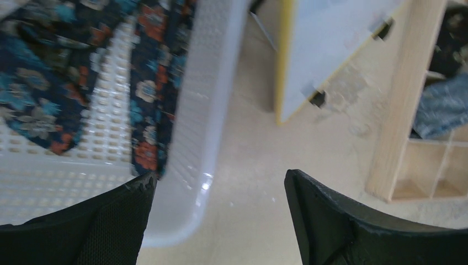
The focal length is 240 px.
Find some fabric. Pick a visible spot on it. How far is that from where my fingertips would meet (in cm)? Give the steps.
Where the fingertips would meet: at (225, 175), depth ≈ 14.8 cm
Fabric: at (441, 116), depth ≈ 36.5 cm
Forward = object depth − fingertip depth = 36.5 − 14.8 = 21.7 cm
Right of the fingertips ≈ 32.4 cm
Down from the fingertips ≈ -5.4 cm
Straight-line distance = √(forward² + right² + down²) = √(21.7² + 32.4² + (-5.4)²) = 39.4 cm
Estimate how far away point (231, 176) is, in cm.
35.3
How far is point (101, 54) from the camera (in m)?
0.256
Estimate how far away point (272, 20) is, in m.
0.316
